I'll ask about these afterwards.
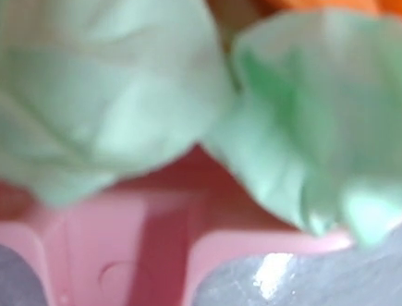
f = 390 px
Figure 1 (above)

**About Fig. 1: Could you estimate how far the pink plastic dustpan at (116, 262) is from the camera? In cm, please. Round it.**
6 cm

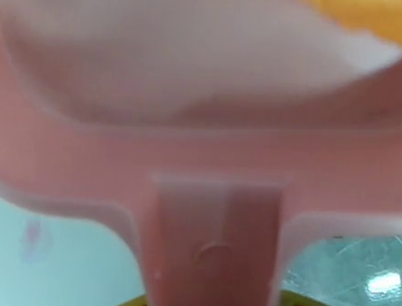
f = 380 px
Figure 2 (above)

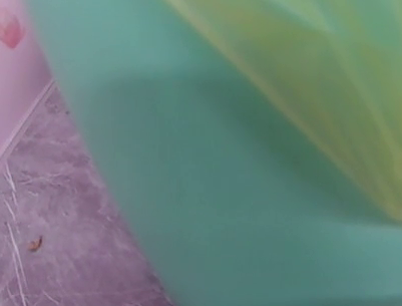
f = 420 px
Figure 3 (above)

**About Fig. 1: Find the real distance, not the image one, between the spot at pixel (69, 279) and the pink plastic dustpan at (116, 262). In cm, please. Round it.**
1 cm

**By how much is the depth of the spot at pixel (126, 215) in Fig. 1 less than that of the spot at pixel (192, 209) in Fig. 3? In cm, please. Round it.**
4 cm

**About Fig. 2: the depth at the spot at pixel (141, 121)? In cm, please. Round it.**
9 cm

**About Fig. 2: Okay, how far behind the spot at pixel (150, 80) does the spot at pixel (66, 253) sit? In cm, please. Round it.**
34 cm

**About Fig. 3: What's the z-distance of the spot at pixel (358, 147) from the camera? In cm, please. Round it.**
6 cm

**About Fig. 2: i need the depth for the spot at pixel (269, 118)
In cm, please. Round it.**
8 cm

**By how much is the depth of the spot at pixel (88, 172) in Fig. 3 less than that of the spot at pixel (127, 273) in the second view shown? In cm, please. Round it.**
20 cm

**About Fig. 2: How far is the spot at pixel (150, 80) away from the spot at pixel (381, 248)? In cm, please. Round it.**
37 cm

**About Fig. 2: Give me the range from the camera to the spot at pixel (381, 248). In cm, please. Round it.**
37 cm

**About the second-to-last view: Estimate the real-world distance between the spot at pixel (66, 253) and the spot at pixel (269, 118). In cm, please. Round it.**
41 cm

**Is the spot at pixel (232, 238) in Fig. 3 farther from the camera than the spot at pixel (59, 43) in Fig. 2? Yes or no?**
yes

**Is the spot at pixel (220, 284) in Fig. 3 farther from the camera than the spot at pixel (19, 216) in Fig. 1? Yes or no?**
yes

